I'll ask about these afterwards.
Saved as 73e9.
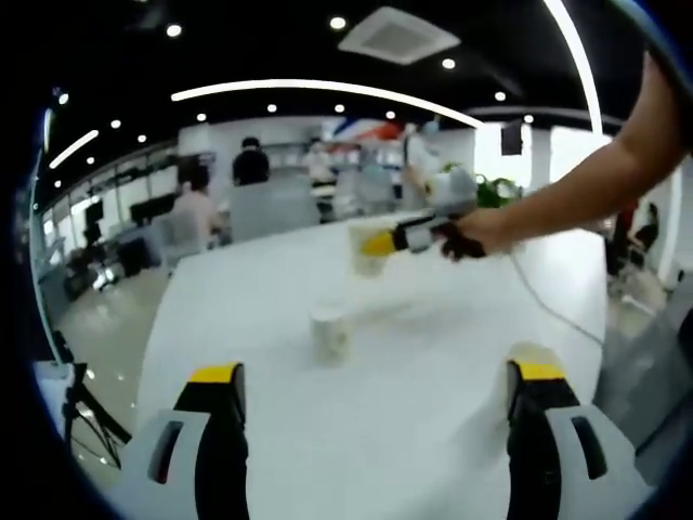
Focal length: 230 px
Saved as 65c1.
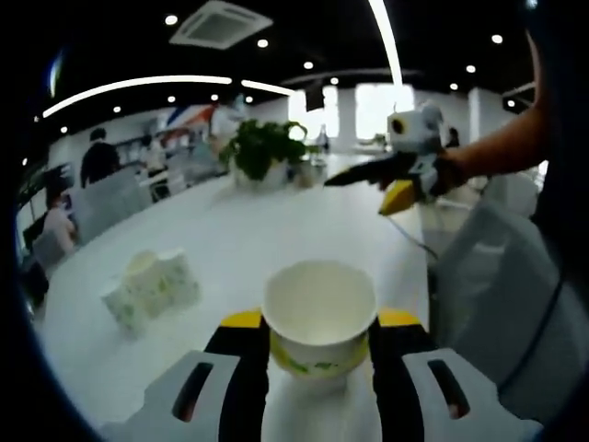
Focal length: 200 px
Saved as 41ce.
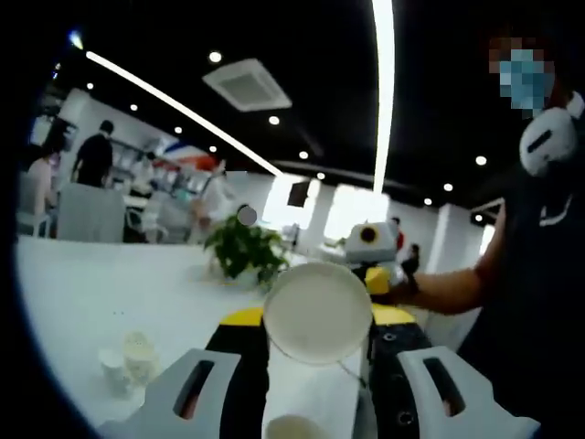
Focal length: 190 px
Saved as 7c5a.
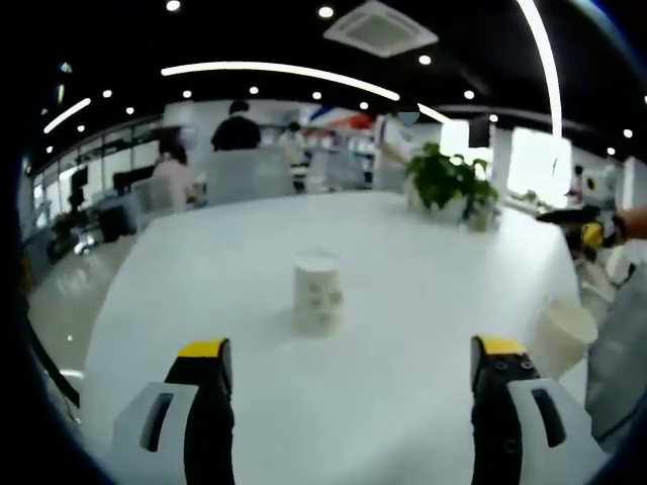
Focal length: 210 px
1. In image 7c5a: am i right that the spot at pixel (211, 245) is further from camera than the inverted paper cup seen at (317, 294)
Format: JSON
{"estimate": true}
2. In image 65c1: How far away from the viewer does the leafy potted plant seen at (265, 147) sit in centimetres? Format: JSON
{"estimate_cm": 66.8}
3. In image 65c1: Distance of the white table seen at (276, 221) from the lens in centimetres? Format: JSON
{"estimate_cm": 50.4}
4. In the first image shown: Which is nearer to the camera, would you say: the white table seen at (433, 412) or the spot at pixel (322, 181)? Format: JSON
{"estimate": "white table seen at (433, 412)"}
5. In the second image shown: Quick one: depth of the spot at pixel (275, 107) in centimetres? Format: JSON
{"estimate_cm": 512.9}
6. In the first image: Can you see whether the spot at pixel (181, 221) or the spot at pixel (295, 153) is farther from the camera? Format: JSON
{"estimate": "spot at pixel (295, 153)"}
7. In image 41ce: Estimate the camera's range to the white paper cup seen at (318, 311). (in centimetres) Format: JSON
{"estimate_cm": 9.2}
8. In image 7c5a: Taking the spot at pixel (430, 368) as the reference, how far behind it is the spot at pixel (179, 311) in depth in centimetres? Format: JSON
{"estimate_cm": 4.0}
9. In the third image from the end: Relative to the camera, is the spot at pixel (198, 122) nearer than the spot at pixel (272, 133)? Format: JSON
{"estimate": false}
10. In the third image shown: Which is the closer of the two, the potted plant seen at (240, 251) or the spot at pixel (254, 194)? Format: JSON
{"estimate": "potted plant seen at (240, 251)"}
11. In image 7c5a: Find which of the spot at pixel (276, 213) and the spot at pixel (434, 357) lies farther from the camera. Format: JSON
{"estimate": "spot at pixel (276, 213)"}
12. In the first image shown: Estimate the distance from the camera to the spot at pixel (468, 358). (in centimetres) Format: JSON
{"estimate_cm": 32.5}
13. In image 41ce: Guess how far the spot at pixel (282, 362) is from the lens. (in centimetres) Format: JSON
{"estimate_cm": 40.2}
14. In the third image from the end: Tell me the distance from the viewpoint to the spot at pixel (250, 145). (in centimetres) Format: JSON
{"estimate_cm": 65.2}
